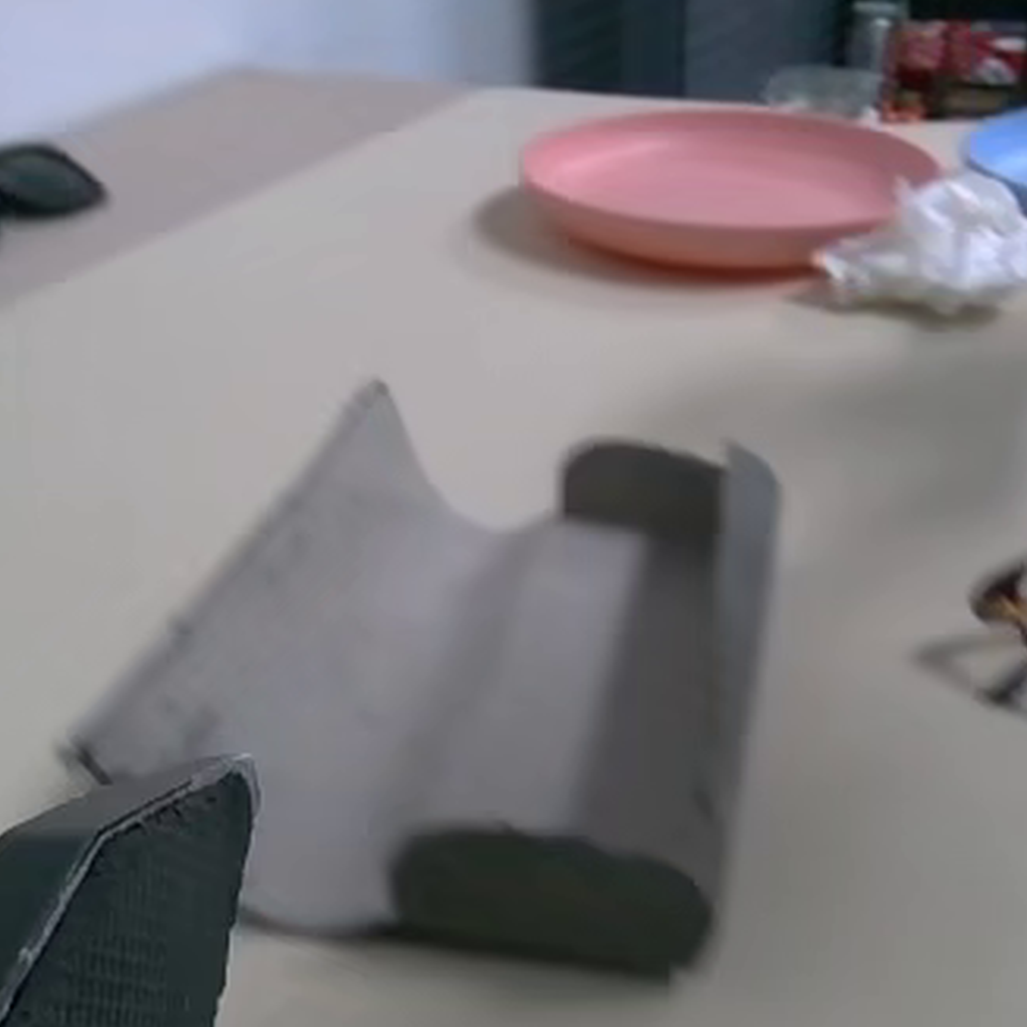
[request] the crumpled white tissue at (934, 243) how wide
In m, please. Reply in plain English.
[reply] The crumpled white tissue at (934, 243) is roughly 0.05 metres across.
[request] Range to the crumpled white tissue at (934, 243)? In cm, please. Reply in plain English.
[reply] The crumpled white tissue at (934, 243) sits 47 centimetres from the camera.
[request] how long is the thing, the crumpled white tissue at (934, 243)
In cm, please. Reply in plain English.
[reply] Physically, the crumpled white tissue at (934, 243) is about 8 centimetres in length.
